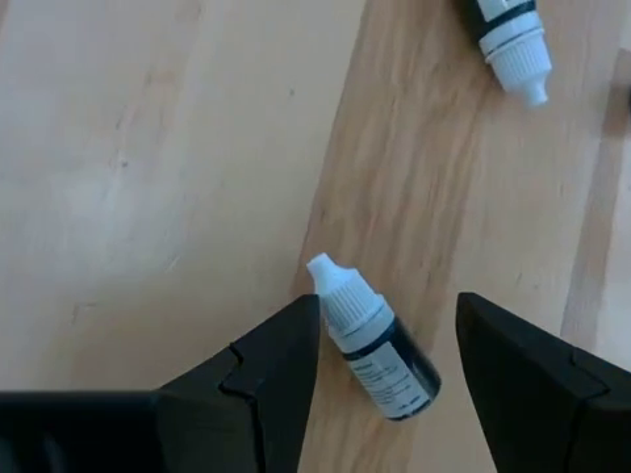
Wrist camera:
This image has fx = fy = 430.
How far from the surface at (x=195, y=248) is the surface at (x=450, y=425)?
a: 9.3 centimeters b: 15.6 centimeters c: 26.1 centimeters d: 43.7 centimeters
Answer: a: 9.3 centimeters
Could you estimate how far the surface at (x=349, y=301) is from the camera?
a: 3.1 centimeters b: 10.7 centimeters c: 20.0 centimeters d: 5.7 centimeters
Answer: b: 10.7 centimeters
Taking 20 centimeters as the threshold, is the surface at (x=351, y=57) beyond it from the camera?
a: No b: Yes
Answer: a: No
In terms of depth, which comes first from the camera: the surface at (x=475, y=331) or the surface at (x=195, y=248)?
a: the surface at (x=195, y=248) b: the surface at (x=475, y=331)
Answer: b: the surface at (x=475, y=331)
What's the z-distance of the surface at (x=74, y=267) from the camera?
a: 11.4 centimeters b: 7.3 centimeters
Answer: a: 11.4 centimeters
If I drew a straight line from the surface at (x=74, y=267) to the surface at (x=289, y=67), how long would it be?
a: 7.9 centimeters b: 19.9 centimeters c: 12.5 centimeters
Answer: a: 7.9 centimeters
What distance separates the surface at (x=475, y=331) from the surface at (x=351, y=57)?
a: 8.6 centimeters b: 18.5 centimeters c: 4.0 centimeters
Answer: a: 8.6 centimeters
Depth reading at the surface at (x=450, y=425)?
a: 12.8 centimeters b: 6.4 centimeters
Answer: a: 12.8 centimeters
